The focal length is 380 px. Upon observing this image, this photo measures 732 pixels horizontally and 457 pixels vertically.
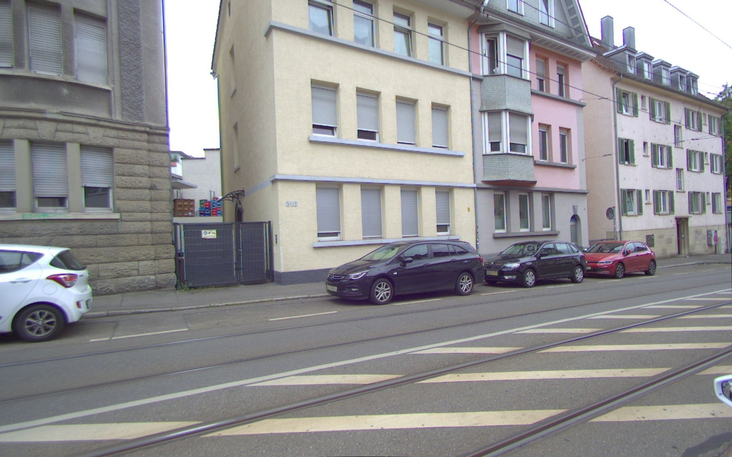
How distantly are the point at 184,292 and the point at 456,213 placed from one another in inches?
411

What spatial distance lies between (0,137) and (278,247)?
686 cm

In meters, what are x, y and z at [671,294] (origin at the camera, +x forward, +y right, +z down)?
(9.38, 7.56, 1.51)

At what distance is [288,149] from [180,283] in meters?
4.99

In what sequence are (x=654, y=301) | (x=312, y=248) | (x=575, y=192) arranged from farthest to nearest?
(x=575, y=192)
(x=312, y=248)
(x=654, y=301)

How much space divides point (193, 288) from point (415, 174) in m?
8.61

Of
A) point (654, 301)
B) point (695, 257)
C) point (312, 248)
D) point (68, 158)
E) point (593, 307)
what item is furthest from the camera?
point (695, 257)

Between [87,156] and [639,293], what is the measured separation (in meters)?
14.3

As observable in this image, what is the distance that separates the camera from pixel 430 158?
1487 centimetres

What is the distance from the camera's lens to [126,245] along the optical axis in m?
9.84

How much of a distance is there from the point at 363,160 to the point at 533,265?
259 inches

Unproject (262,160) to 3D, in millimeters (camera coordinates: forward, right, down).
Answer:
(12737, -3616, -2302)

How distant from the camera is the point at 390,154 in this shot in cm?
1385

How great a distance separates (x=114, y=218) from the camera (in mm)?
9632

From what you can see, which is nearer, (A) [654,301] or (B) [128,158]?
(A) [654,301]

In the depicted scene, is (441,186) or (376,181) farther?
(441,186)

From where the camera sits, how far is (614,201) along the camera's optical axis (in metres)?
22.0

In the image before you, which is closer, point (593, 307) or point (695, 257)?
point (593, 307)

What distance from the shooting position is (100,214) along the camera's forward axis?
941 cm

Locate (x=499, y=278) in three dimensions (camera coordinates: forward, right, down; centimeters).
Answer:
(1191, 414, 144)

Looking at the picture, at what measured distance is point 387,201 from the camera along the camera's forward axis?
1375 centimetres

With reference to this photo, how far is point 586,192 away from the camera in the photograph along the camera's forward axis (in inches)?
911

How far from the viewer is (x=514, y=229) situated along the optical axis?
17163 millimetres
